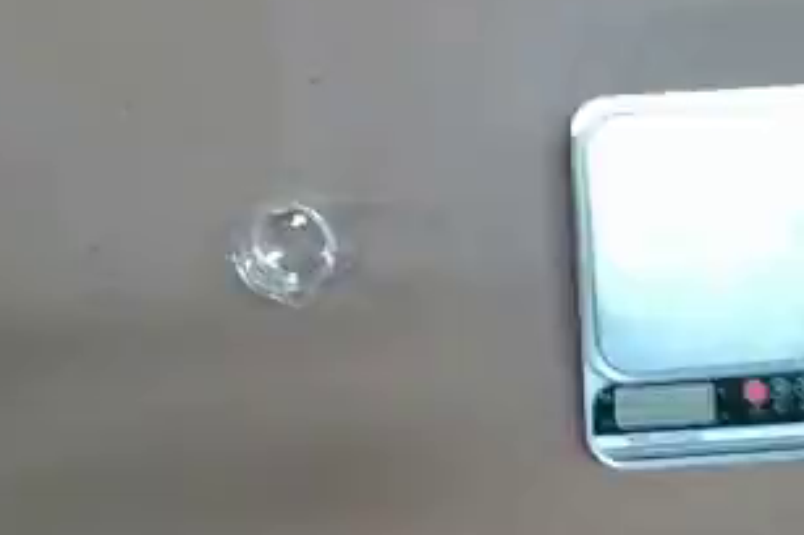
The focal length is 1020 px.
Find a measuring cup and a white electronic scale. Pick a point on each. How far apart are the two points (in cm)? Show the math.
Measuring cup: at (286, 250), depth ~ 56.7 cm
White electronic scale: at (711, 268), depth ~ 53.7 cm
Offset across the image ~ 23.0 cm
Depth offset = 56.7 - 53.7 = 3.0 cm
Straight-line distance = sqrt(offset across the image**2 + depth offset**2) = sqrt(23.0**2 + 3.0**2) = 23.2 cm
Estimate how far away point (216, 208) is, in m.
0.56
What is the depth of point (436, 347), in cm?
57.5
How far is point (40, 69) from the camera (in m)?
0.55
